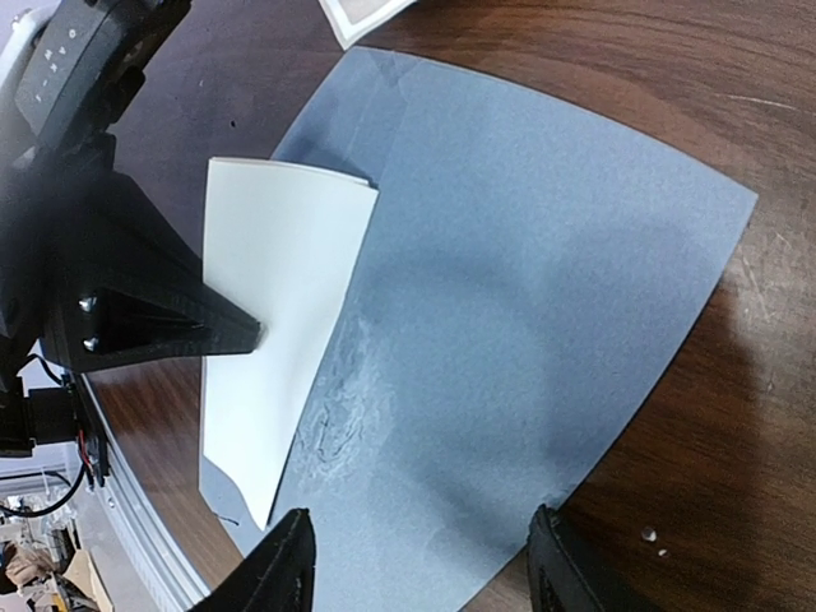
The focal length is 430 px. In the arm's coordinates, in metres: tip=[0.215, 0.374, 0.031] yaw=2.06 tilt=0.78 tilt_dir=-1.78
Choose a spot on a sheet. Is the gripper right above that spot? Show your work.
Sheet: at (545, 254)
Spot straight below the gripper: (460, 510)
Gap right in the picture ≈ 0.023 m
Gap up in the picture ≈ 0.065 m
Picture right, in the arm's axes = (cos(yaw), sin(yaw)) = (cos(2.06), sin(2.06)) = (-0.470, 0.883)
Picture up, in the arm's axes = (-sin(yaw), cos(yaw)) = (-0.883, -0.470)
Move = gap right × picture right + gap up × picture up = 0.023 × (-0.470, 0.883) + 0.065 × (-0.883, -0.470) = (-0.068, -0.010) m
Goal = tip + move = (0.215, 0.374) + (-0.068, -0.010) = (0.147, 0.364) m
Length of the move = √((-0.068)² + (-0.010)²) = 0.069 m
Lined up (within 0.02 m)? 0.069 ≥ 0.02, so no
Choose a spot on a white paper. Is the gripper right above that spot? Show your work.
White paper: at (284, 223)
Spot straight below the gripper: (460, 510)
Gap right in the picture ≈ -0.048 m
Gap up in the picture ≈ 0.081 m
Picture right, in the arm's axes = (cos(yaw), sin(yaw)) = (cos(2.06), sin(2.06)) = (-0.470, 0.883)
Picture up, in the arm's axes = (-sin(yaw), cos(yaw)) = (-0.883, -0.470)
Move = gap right × picture right + gap up × picture up = -0.048 × (-0.470, 0.883) + 0.081 × (-0.883, -0.470) = (-0.049, -0.080) m
Goal = tip + move = (0.215, 0.374) + (-0.049, -0.080) = (0.166, 0.294) m
Length of the move = √((-0.049)² + (-0.080)²) = 0.094 m
Lined up (within 0.02 m)? 0.094 ≥ 0.02, so no
